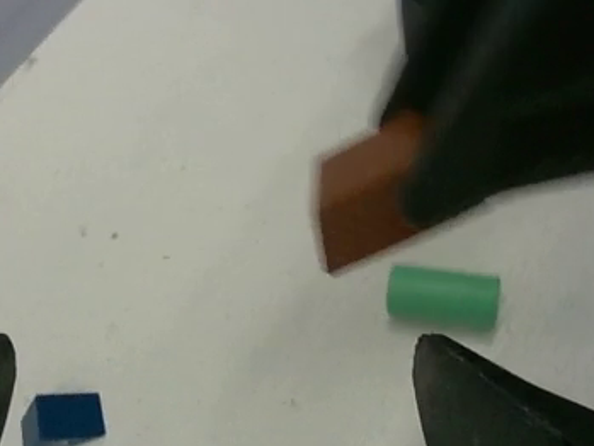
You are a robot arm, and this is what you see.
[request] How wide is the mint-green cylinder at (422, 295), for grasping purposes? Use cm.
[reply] 3.0 centimeters
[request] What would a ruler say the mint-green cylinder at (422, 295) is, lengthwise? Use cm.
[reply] 6.1 centimeters
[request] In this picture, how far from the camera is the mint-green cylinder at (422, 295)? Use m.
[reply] 0.370 meters
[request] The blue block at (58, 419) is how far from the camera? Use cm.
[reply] 40.2 centimeters
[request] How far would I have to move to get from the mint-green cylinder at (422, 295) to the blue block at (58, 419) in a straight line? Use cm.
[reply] 22.8 centimeters
